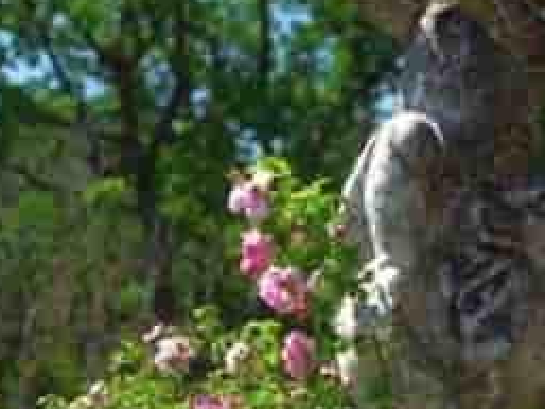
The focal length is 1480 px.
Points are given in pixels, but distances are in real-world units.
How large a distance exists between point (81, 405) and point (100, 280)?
11130 millimetres

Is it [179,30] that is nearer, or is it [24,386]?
[24,386]

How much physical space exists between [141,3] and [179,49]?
0.80 meters

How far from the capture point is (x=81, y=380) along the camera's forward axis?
14.9m

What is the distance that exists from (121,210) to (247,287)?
5.93 ft

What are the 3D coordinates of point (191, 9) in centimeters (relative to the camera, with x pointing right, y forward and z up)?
(-93, 1728, 227)

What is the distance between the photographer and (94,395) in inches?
221

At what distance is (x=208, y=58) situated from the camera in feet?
61.3

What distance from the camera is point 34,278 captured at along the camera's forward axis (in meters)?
16.7

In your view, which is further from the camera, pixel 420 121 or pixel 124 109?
pixel 124 109

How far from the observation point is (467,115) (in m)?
4.92

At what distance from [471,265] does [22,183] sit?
15.2 m

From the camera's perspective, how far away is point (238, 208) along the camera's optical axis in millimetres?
4510

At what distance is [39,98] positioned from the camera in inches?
723

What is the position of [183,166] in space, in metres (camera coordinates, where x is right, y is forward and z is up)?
(-1.04, 17.34, 0.45)

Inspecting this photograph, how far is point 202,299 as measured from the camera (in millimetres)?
17473

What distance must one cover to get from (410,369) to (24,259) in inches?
501

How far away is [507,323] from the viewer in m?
4.74

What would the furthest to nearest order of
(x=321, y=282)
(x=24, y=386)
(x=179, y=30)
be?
(x=179, y=30) → (x=24, y=386) → (x=321, y=282)

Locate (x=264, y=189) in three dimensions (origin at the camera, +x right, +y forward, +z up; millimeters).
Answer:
(-25, 4522, 45)

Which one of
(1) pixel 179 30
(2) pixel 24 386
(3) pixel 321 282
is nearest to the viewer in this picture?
(3) pixel 321 282

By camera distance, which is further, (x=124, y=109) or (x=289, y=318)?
(x=124, y=109)

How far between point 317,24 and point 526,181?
12.5 m
